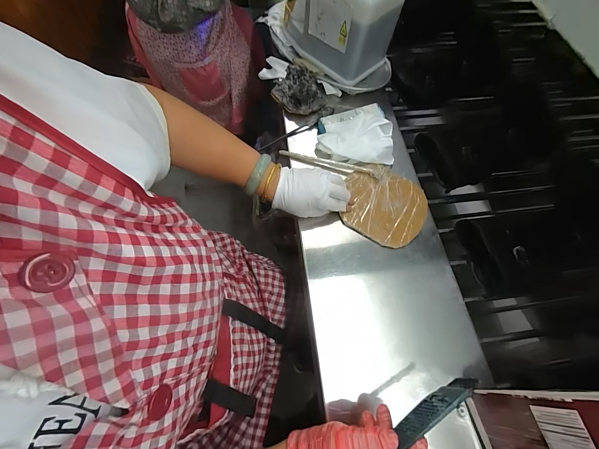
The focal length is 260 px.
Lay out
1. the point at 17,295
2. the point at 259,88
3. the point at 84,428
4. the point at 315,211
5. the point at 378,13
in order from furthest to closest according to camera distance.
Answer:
the point at 259,88 → the point at 378,13 → the point at 315,211 → the point at 84,428 → the point at 17,295

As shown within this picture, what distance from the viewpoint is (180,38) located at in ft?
2.664

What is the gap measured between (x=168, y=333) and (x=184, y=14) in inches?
28.74

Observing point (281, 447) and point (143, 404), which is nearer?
point (143, 404)

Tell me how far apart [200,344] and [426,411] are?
0.805 feet

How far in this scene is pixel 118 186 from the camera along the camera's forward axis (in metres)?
0.168

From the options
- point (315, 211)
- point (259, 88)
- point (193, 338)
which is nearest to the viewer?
point (193, 338)

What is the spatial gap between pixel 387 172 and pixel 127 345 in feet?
1.503

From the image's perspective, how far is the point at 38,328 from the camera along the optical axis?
145 millimetres

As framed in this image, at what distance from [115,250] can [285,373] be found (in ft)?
2.915

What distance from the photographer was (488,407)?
322 mm

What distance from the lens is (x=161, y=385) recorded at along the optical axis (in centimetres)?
21.4

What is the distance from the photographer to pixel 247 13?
35.87 inches

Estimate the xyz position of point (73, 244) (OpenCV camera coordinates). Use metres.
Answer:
(-0.137, 0.012, 0.160)

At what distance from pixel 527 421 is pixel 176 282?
1.259 feet

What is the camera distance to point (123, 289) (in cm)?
19.2

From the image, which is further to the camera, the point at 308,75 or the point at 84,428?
the point at 308,75

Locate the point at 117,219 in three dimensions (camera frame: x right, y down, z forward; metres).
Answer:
(-0.130, -0.003, 0.189)

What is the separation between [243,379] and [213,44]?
0.976 meters

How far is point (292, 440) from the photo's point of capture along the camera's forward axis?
30.4cm

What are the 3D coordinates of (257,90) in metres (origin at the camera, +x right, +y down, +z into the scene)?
(-0.170, -0.542, 1.065)

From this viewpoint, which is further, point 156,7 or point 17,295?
point 156,7

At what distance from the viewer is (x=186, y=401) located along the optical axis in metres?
0.242
